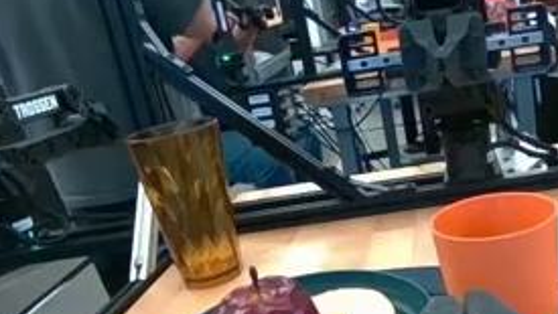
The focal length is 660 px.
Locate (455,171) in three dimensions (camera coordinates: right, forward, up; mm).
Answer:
(206, 751, -16)

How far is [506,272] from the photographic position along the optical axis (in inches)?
13.66

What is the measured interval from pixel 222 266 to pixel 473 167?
0.30 m

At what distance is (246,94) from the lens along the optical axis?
231.8cm

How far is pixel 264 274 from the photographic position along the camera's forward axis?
26.52 inches

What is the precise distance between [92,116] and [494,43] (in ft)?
1.55

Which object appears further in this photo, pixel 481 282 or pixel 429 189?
pixel 429 189

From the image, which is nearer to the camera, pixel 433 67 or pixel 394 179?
pixel 433 67

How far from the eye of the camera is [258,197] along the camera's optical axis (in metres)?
0.89

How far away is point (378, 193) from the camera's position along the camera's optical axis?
0.77 metres

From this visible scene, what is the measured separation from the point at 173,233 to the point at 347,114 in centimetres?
153.1

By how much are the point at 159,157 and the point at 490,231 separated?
35.0 centimetres

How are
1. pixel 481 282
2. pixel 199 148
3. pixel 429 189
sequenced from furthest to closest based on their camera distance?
pixel 429 189
pixel 199 148
pixel 481 282

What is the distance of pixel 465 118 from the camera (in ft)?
2.38

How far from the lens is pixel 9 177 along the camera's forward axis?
889 millimetres

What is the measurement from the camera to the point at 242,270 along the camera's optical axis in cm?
69.8

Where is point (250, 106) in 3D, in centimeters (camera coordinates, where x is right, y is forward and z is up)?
(-8.7, 233.8, 17.0)
